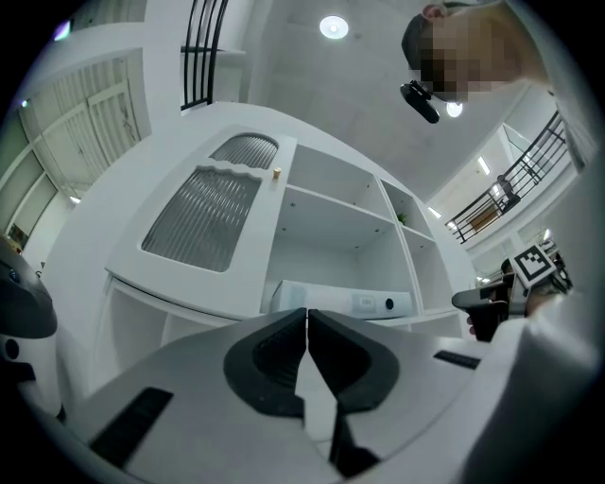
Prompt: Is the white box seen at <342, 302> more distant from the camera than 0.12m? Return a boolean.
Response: True

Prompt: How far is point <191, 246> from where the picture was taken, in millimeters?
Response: 211

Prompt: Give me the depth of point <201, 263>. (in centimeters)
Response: 20.3

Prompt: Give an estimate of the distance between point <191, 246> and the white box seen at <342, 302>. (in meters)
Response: 0.290

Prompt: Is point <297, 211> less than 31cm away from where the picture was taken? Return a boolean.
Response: False

